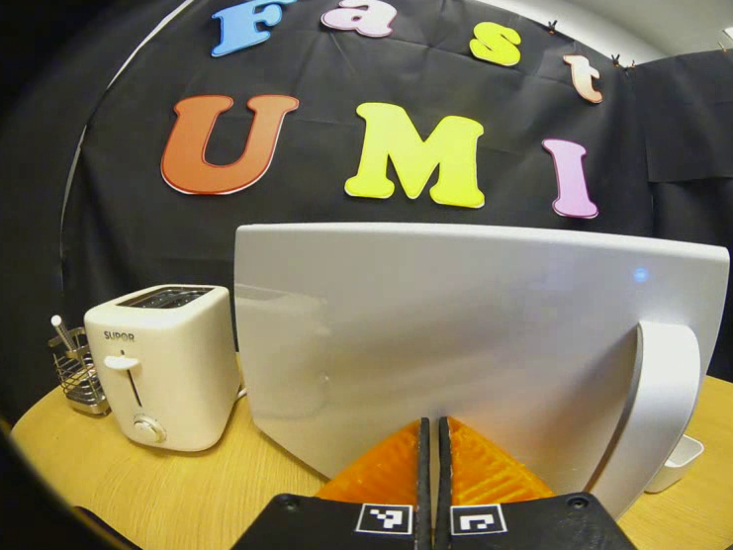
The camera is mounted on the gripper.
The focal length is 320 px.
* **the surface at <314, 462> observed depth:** 9in
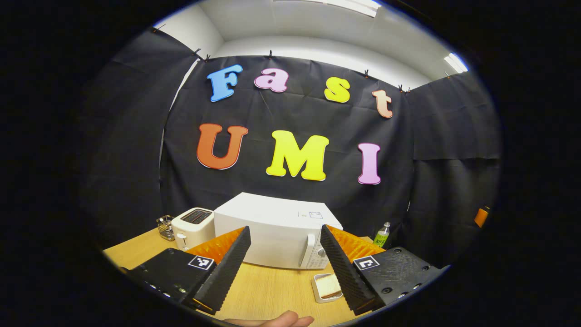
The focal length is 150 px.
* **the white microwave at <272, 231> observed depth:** 15in
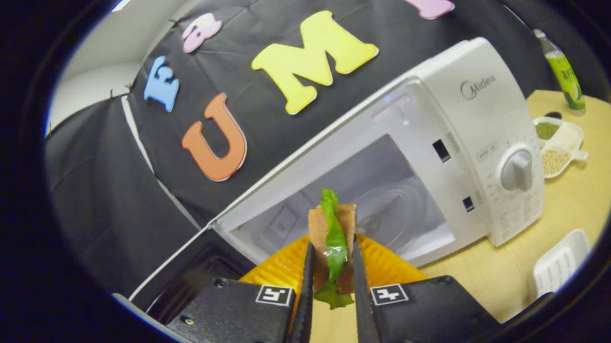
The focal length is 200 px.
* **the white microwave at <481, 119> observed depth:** 3in
